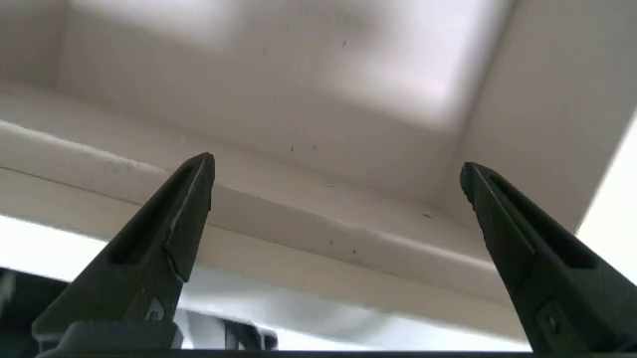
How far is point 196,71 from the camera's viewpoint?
233 millimetres

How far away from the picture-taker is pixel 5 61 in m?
0.170

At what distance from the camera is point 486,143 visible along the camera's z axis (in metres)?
0.238

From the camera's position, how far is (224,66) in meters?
0.234

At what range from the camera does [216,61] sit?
23.4cm
